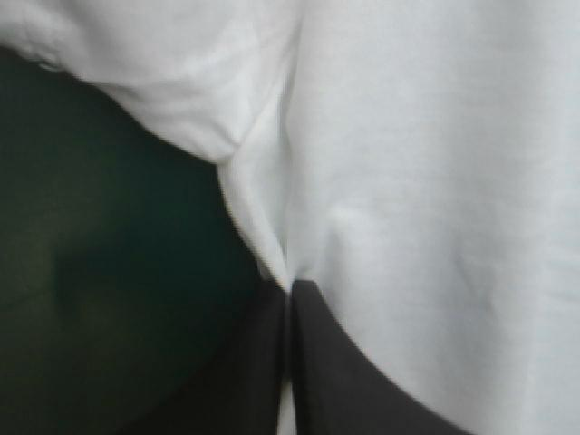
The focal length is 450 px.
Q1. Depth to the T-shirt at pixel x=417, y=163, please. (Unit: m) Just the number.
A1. 0.119

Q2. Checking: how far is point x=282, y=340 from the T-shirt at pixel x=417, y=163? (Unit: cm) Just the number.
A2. 5.7

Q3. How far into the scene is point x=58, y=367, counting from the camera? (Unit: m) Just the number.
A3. 0.113

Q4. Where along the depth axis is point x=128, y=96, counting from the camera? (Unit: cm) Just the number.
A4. 10.2

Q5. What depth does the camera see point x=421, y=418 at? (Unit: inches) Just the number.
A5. 2.4

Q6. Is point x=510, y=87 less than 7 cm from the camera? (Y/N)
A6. N

